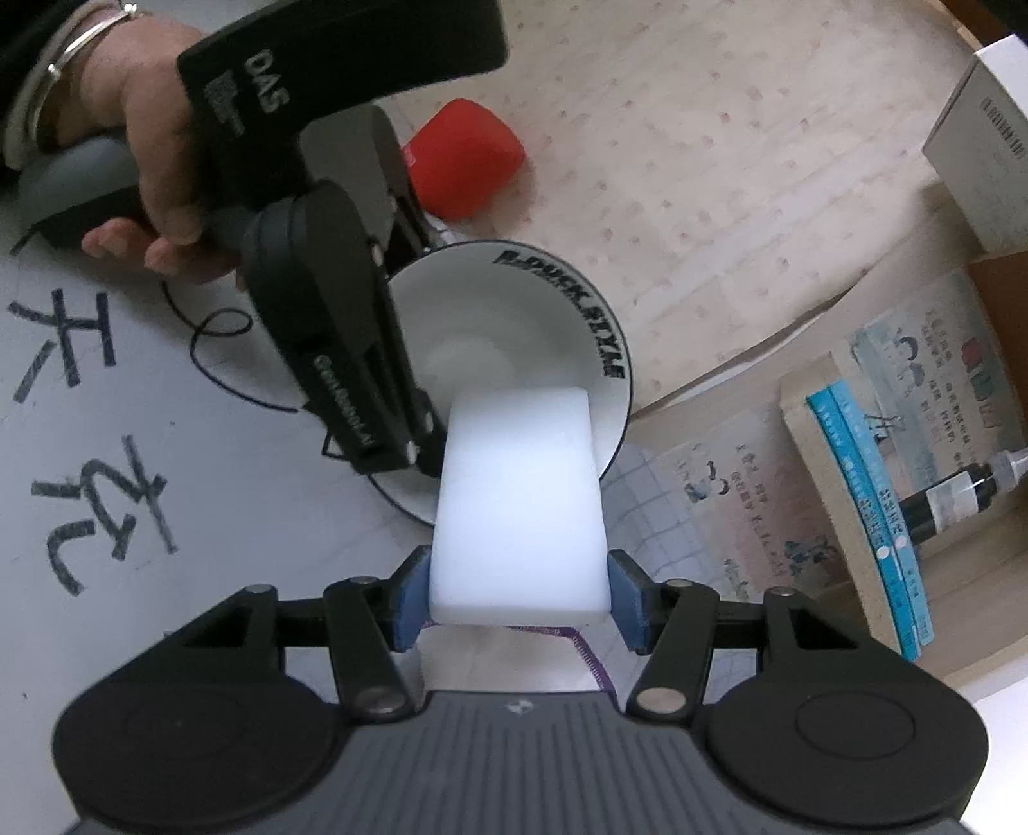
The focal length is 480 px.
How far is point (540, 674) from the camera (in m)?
0.267
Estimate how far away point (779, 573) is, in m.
0.280
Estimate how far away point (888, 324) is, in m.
0.207
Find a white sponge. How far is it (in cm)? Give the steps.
Position in the image: (519, 543)
Opposite edges: (438, 510), (601, 505)
Apparent size = sqrt((601 - 438)**2 + (510 - 505)**2) = 163 px
Real size ~ 4.8 cm
Distance from the camera = focal length * real size / apparent size = 480 * 4.8 / 163 = 14.1 cm
